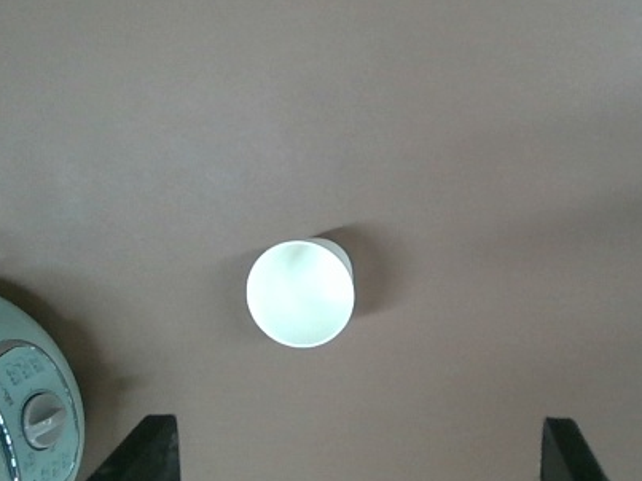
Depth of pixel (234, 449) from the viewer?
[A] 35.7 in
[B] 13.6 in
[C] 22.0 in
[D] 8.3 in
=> C
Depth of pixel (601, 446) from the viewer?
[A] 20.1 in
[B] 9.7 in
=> A
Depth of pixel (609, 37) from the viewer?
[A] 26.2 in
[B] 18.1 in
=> B
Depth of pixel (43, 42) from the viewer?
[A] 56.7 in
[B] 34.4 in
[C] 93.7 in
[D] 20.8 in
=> D
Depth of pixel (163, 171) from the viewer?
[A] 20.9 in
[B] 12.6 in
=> A
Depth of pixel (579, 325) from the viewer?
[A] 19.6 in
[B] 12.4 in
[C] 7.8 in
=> A
